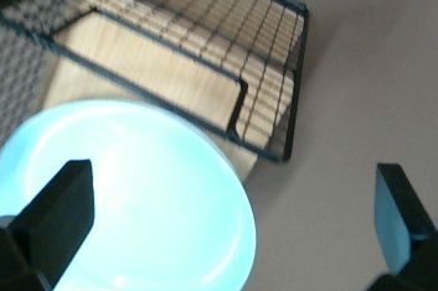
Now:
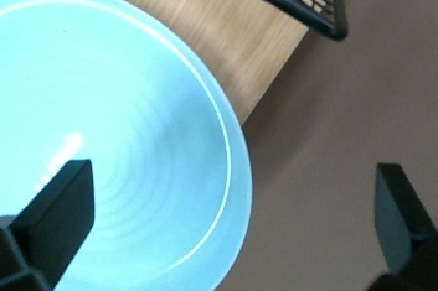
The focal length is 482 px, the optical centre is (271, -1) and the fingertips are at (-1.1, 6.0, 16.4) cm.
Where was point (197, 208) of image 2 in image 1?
[216, 239]
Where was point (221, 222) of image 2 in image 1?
[235, 247]
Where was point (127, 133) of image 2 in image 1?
[162, 193]
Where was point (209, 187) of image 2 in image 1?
[223, 223]
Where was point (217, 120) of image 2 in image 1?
[225, 176]
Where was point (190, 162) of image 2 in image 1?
[209, 207]
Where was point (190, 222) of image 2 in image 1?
[212, 249]
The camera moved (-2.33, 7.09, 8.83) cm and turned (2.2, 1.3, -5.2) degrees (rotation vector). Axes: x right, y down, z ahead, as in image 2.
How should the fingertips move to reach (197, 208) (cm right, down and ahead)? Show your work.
In image 1: (216, 239)
Lens distortion: small
With the camera's turn undone = (216, 239) rotated by (-2.2, -1.3, 5.2) degrees = (181, 257)
Parallax in y = 257 - 208 = 49 px
Pixels from centre = 257 - (-1) = 258 px
Depth = (focal length * move down - pixels from centre * move ahead) / parallax = (482 * 7.09 - 258 * 8.83) / 49 = (3417.38 - 2278.14) / 49 = 1139.24 / 49 = 23.2 cm
Right of the camera = (x - centre x) * depth / focal length = (197 - 271) * 23.2 / 482 = -3.6 cm
Down from the camera = (y - centre y) * depth / focal length = (208 - (-1)) * 23.2 / 482 = 10.1 cm
From the fingertips = (right, down, depth) - fingertips = (-3.6, 10.1, 23.2) - (-1.1, 6.0, 16.4) = (-2.5, 4.1, 6.8) cm
If I closed now, would that point be between the fingertips? no
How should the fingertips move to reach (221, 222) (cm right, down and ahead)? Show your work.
In image 1: (235, 247)
Lens distortion: small
With the camera's turn undone = (235, 247) rotated by (-2.2, -1.3, 5.2) degrees = (199, 267)
Parallax in y = 267 - 222 = 45 px
Pixels from centre = 267 - (-1) = 268 px
Depth = (focal length * move down - pixels from centre * move ahead) / parallax = (482 * 7.09 - 268 * 8.83) / 45 = (3417.38 - 2366.44) / 45 = 1050.94 / 45 = 23.4 cm
Right of the camera = (x - centre x) * depth / focal length = (221 - 271) * 23.4 / 482 = -2.4 cm
Down from the camera = (y - centre y) * depth / focal length = (222 - (-1)) * 23.4 / 482 = 10.8 cm
From the fingertips = (right, down, depth) - fingertips = (-2.4, 10.8, 23.4) - (-1.1, 6.0, 16.4) = (-1.3, 4.8, 7.0) cm
If I closed now, would that point be between the fingertips? no
